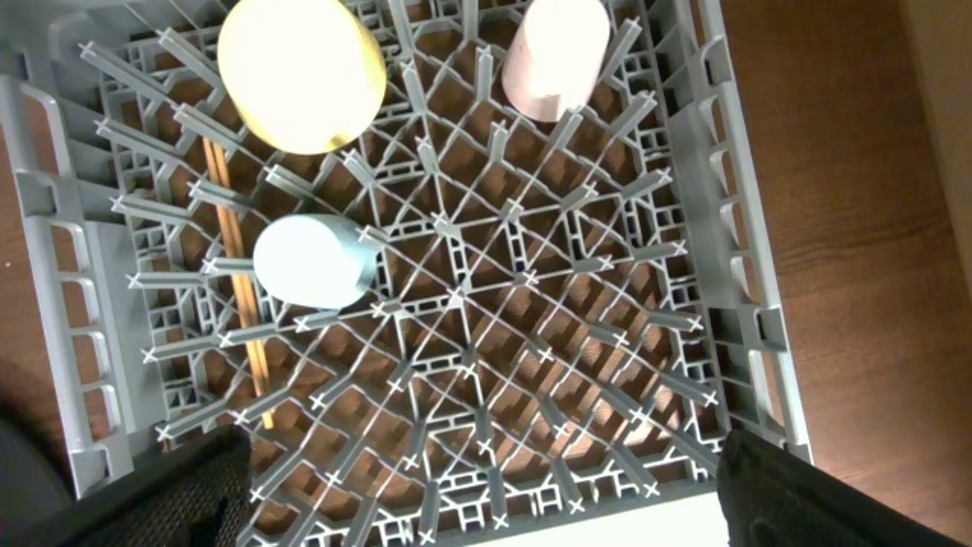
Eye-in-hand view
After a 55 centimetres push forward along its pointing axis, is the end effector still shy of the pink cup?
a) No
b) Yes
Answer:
a)
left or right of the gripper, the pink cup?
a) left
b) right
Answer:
b)
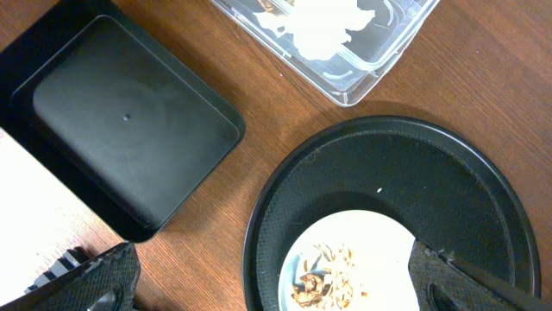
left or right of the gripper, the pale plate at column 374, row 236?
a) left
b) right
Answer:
b)
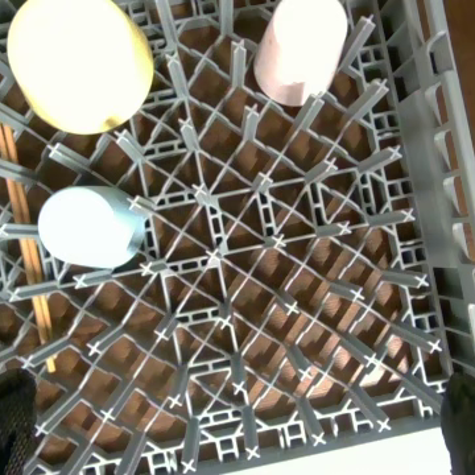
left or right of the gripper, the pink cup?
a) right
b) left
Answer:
a)
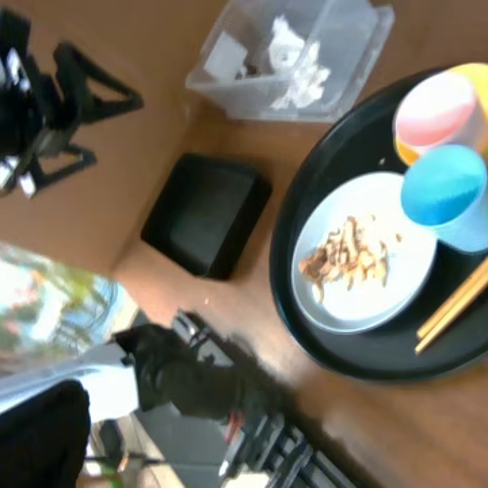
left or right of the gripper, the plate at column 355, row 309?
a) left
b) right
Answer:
b)
